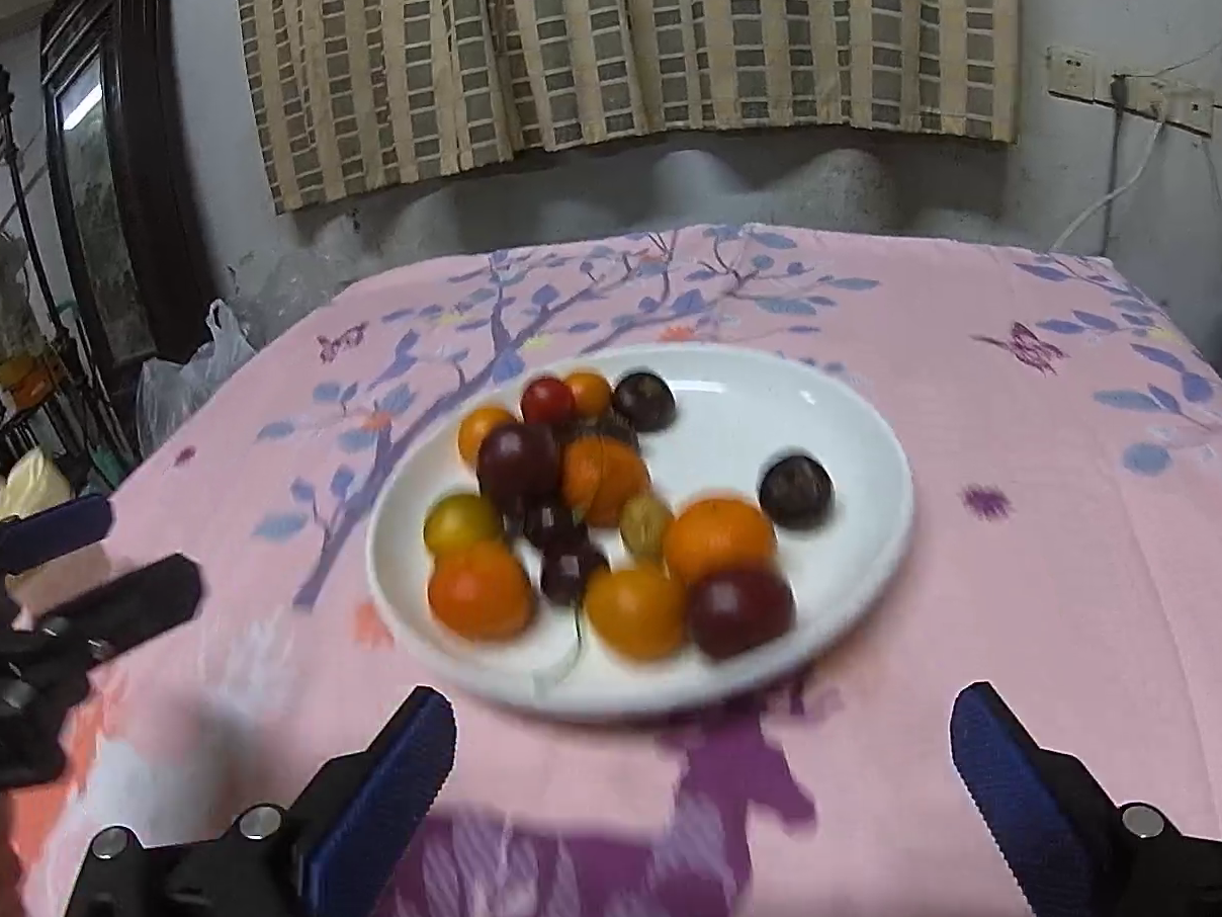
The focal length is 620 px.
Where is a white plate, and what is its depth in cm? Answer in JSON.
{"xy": [749, 409], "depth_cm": 35.4}
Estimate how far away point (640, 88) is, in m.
0.79
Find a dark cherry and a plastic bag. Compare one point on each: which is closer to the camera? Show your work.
Dark cherry: pixel (743, 610), depth: about 20.2 cm
Plastic bag: pixel (181, 386), depth: about 91.3 cm
Compare the depths: 20.2 < 91.3
Closer: dark cherry
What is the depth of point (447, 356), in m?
0.46
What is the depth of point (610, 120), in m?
0.80
